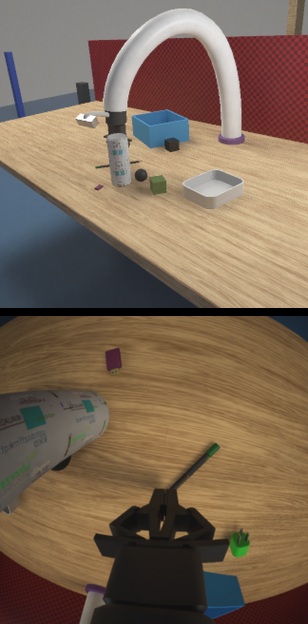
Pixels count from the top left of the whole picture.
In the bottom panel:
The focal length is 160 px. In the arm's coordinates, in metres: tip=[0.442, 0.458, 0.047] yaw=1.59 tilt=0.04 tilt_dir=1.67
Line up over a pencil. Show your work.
Pencil: at (195, 466)
Where the gripper would land: (166, 486)
Error right in the picture ≈ 0.031 m
Error up in the picture ≈ 0.027 m
Picture right, in the arm's axes = (cos(yaw), sin(yaw)) = (cos(1.59), sin(1.59)) = (-0.019, 1.000)
Picture up, in the arm's axes = (-sin(yaw), cos(yaw)) = (-1.000, -0.019)
Move = error right × picture right + error up × picture up = 0.031 × (-0.019, 1.000) + 0.027 × (-1.000, -0.019) = (-0.028, 0.030) m
New position = tip + move = (0.442, 0.458) + (-0.028, 0.030) = (0.414, 0.488) m
Distance to move = √((-0.028)² + 0.030²) = 0.041 m
Already lined up (within 0.02 m)? 0.041 ≥ 0.02, so no
